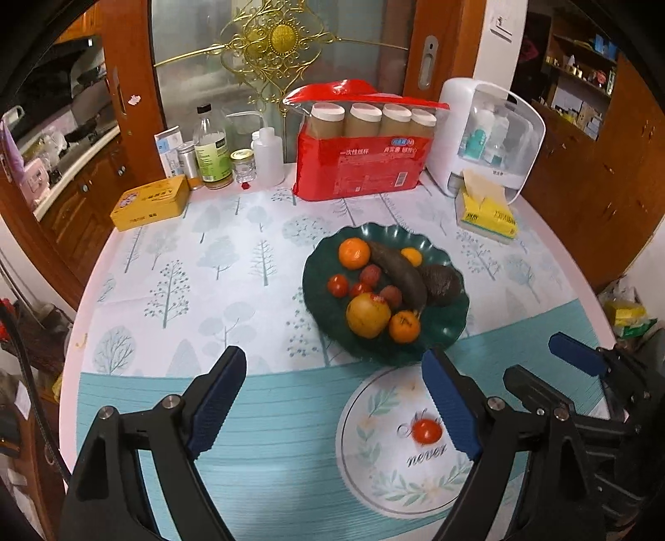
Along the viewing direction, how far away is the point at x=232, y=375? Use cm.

9.7 cm

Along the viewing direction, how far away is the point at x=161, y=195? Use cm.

42.5 cm

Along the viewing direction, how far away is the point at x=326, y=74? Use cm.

45.3 cm

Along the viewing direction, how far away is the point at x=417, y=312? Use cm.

31.9 cm

